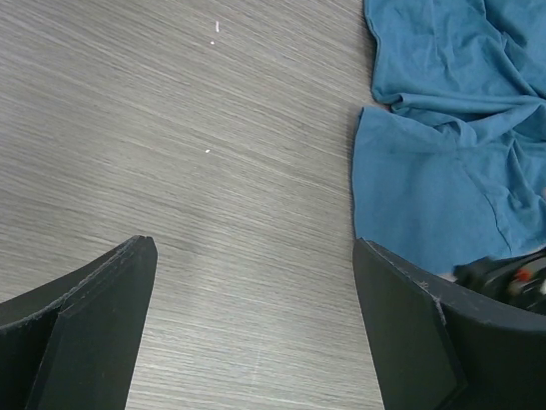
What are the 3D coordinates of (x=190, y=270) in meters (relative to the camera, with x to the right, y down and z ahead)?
(-0.068, 0.054, 0.322)

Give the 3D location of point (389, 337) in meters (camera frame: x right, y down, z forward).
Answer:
(0.033, 0.037, 0.110)

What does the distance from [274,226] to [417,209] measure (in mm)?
164

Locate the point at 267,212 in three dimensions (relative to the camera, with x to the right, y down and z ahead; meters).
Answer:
(-0.006, 0.007, 0.354)

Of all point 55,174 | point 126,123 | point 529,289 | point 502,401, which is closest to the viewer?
point 502,401

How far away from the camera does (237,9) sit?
36.4cm

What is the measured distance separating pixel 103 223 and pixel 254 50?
20.7cm

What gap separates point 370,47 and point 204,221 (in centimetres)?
26.3

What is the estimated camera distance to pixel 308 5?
397mm

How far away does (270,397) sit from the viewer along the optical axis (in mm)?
338

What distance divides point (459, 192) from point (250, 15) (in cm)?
29.5

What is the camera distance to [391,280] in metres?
0.108

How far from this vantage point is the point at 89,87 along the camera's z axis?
1.003ft

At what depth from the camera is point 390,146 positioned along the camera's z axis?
406 millimetres

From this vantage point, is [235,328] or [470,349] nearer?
[470,349]

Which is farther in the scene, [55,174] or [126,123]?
[126,123]

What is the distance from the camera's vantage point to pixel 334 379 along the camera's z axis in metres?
0.363

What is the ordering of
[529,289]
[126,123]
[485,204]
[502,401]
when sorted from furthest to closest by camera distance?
1. [485,204]
2. [126,123]
3. [529,289]
4. [502,401]

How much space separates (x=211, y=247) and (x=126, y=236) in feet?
0.226

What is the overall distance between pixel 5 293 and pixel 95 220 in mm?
78

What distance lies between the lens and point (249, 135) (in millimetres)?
355

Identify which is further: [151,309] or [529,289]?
[151,309]

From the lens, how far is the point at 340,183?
1.271 ft
